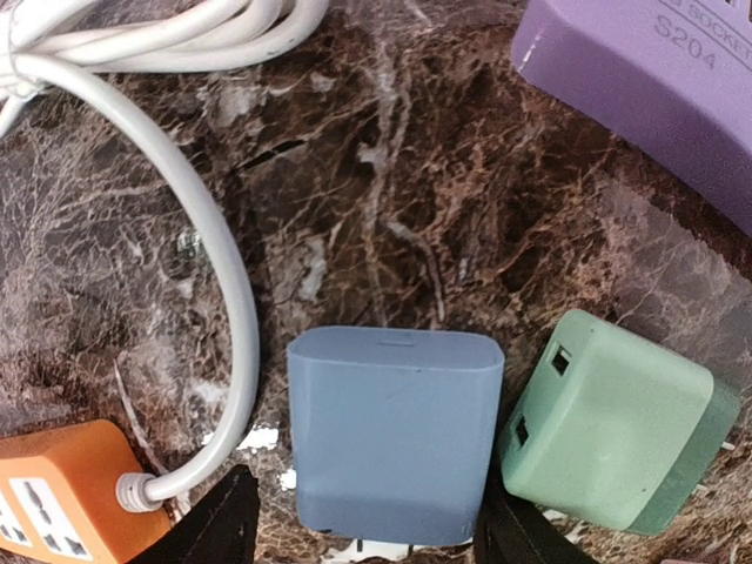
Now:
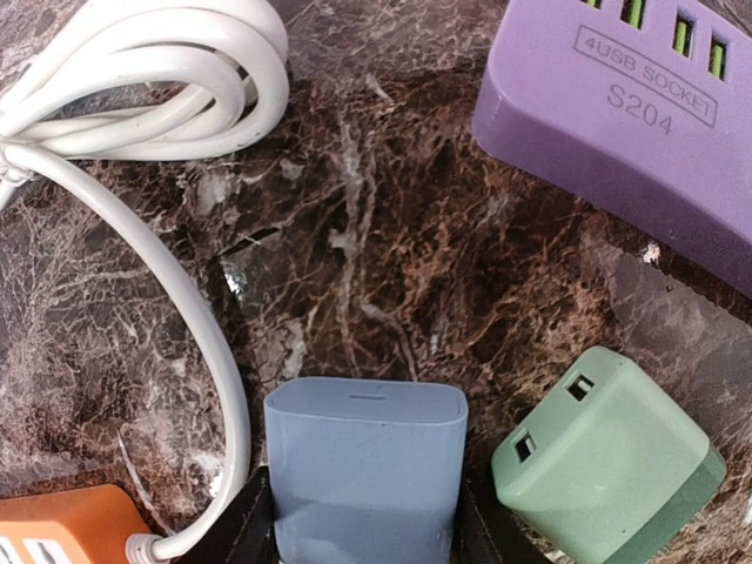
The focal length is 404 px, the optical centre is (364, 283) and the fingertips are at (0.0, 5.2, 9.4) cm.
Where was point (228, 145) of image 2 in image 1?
[257, 53]
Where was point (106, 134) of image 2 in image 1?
[128, 40]
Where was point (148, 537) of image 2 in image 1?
[141, 476]
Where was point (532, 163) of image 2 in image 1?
[572, 92]
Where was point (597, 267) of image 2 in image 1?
[630, 204]
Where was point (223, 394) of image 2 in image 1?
[235, 321]
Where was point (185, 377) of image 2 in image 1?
[191, 299]
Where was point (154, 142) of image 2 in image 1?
[178, 50]
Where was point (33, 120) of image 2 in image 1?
[48, 28]
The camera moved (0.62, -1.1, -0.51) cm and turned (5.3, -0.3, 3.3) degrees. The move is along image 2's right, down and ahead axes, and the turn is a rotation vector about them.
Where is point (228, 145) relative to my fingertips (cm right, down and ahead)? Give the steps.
In image 1: (257, 53)
Lens distortion: too large to triangulate
Estimated depth ≈ 9.3 cm
Right of the camera ≈ -3.4 cm
Down from the camera ≈ -3.5 cm
Offset = (right, down, depth) - fingertips = (-3.4, -3.5, 9.3) - (0.0, 5.2, 9.4) = (-3.4, -8.7, -0.1) cm
Is that point where the fingertips would close? no
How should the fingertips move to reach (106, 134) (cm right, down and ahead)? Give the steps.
In image 1: (128, 40)
Lens distortion: too large to triangulate
Estimated depth ≈ 8.9 cm
Right of the camera ≈ -7.0 cm
Down from the camera ≈ -4.0 cm
Offset = (right, down, depth) - fingertips = (-7.0, -4.0, 8.9) - (0.0, 5.2, 9.4) = (-7.0, -9.2, -0.5) cm
Is that point where the fingertips would close? no
